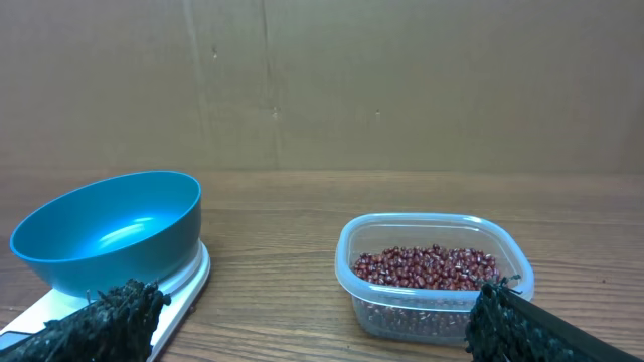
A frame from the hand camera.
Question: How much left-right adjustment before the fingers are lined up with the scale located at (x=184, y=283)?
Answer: left by 13.9 cm

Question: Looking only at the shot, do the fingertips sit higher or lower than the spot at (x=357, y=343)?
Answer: higher

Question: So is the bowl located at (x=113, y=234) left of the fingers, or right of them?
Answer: left

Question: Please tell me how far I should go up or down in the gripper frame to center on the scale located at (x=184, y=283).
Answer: down by 16.3 cm

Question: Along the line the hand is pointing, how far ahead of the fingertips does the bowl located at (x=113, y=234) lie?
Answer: 24.7 cm

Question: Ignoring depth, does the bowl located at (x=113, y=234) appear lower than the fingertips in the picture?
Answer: no

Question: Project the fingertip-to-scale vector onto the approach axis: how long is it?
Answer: 18.6 cm

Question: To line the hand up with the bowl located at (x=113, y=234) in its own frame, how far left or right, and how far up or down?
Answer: left by 24.5 cm / down by 14.7 cm

